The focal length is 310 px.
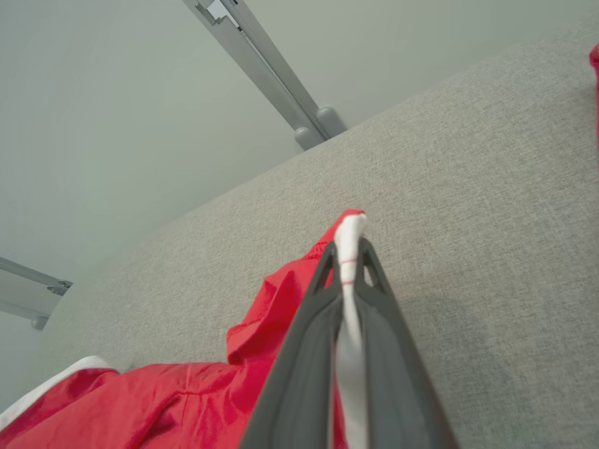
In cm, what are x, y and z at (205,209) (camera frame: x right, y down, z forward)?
(-12.0, -1.9, 41.8)

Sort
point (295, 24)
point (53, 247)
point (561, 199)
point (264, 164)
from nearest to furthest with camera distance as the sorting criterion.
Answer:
point (561, 199) < point (295, 24) < point (264, 164) < point (53, 247)

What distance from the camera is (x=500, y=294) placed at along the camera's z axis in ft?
0.490

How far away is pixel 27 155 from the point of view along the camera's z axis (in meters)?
0.704

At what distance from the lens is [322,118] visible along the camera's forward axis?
2.079ft

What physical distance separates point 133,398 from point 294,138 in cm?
55.4

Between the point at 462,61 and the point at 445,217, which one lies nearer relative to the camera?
the point at 445,217

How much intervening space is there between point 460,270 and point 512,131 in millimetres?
112

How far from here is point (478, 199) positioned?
18.5 centimetres

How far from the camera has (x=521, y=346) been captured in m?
0.132

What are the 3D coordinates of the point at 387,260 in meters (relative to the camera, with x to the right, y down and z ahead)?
(0.059, 0.024, 0.200)

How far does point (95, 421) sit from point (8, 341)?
1.012 metres

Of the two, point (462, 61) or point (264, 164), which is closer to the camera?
point (462, 61)

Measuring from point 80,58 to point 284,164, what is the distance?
443mm

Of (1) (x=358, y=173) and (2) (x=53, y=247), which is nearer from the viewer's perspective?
(1) (x=358, y=173)

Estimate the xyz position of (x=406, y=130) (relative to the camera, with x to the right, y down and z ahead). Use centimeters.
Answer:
(9.8, -8.6, 27.0)

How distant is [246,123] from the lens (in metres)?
0.639

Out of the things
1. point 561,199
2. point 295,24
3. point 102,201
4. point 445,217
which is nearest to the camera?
point 561,199

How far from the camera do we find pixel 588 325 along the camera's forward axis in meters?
0.121

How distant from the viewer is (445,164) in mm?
216

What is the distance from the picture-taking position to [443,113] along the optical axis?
253mm

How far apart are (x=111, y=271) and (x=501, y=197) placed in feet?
1.722

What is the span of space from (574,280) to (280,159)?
626 millimetres
